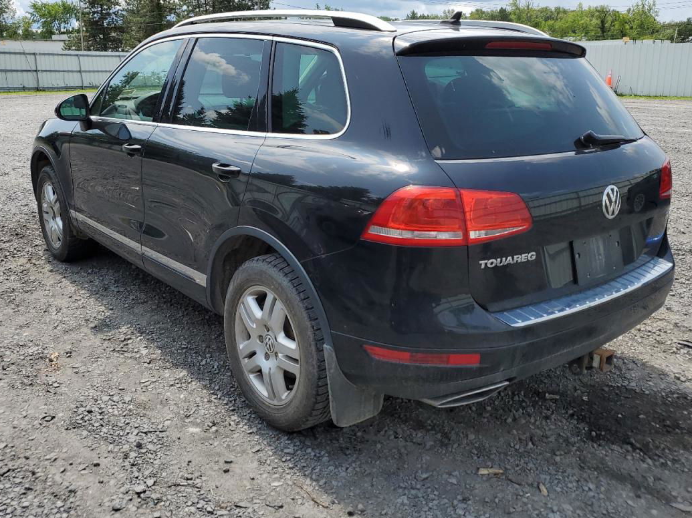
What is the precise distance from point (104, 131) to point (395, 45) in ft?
7.82

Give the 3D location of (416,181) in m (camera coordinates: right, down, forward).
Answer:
(0.26, -0.28, 2.45)

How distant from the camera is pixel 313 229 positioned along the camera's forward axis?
2.72 m

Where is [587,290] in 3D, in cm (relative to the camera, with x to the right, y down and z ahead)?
(102, 13, 284)

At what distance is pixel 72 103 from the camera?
4722 millimetres

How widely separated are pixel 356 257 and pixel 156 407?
1.49 metres

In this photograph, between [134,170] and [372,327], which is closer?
[372,327]

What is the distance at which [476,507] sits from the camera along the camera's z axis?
2.68 m

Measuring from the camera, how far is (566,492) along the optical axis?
275cm

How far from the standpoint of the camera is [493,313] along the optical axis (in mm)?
2534

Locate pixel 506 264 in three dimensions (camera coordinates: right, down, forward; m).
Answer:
(0.60, 0.02, 2.53)

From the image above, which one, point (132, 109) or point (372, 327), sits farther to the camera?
point (132, 109)

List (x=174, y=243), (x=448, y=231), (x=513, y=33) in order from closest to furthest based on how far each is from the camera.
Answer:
(x=448, y=231) → (x=513, y=33) → (x=174, y=243)

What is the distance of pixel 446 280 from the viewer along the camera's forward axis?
2449mm

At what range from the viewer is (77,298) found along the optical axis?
4.82 metres

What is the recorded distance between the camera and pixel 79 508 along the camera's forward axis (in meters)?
2.65

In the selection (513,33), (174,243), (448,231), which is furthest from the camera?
(174,243)

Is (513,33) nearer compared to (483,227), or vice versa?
(483,227)

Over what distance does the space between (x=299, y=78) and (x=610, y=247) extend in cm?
160

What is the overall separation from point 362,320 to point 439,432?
922 mm

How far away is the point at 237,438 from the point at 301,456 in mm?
331

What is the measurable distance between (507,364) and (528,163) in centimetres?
78

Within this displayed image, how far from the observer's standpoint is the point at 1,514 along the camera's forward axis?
103 inches
